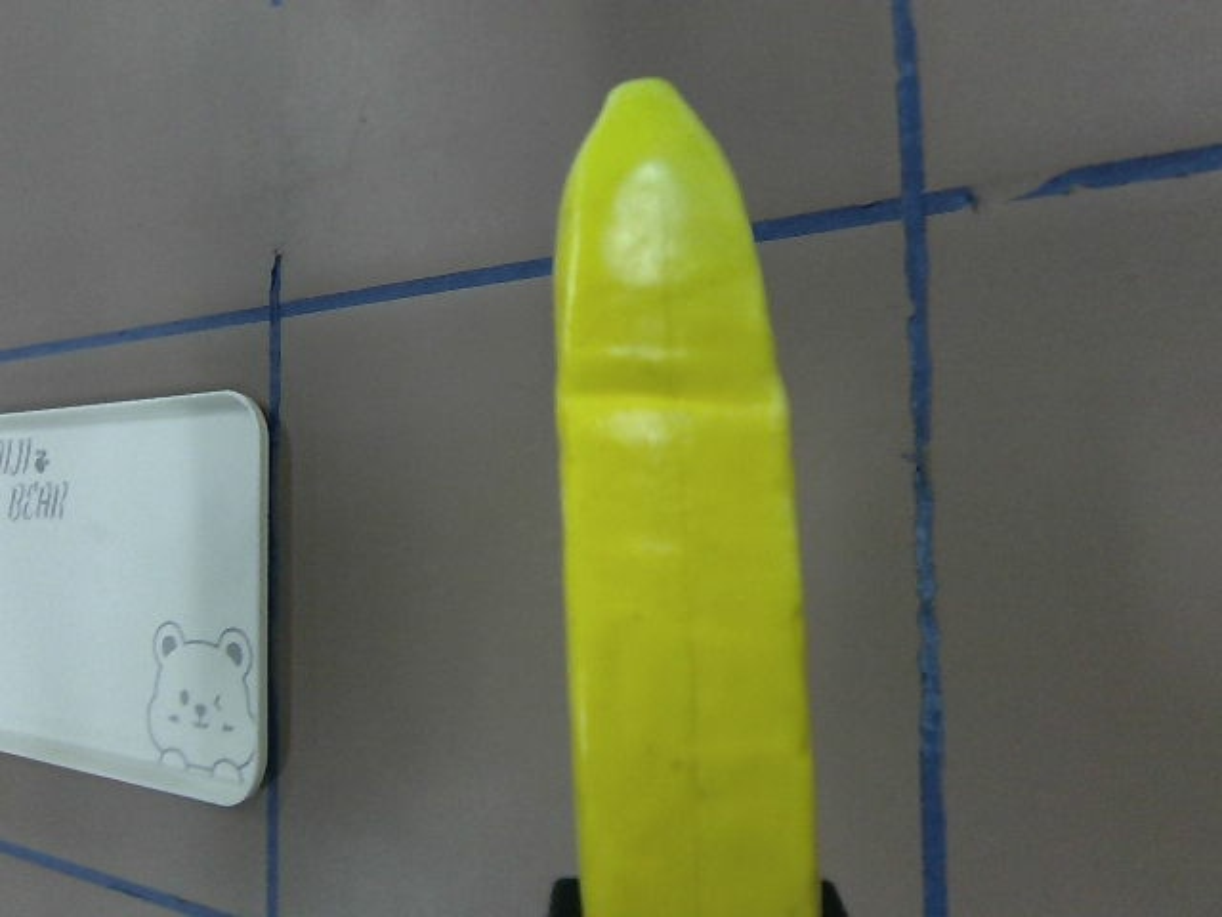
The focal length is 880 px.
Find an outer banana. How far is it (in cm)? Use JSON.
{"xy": [680, 526], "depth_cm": 12.3}
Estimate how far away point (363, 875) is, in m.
0.521
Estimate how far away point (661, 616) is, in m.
0.121
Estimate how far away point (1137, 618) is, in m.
0.339
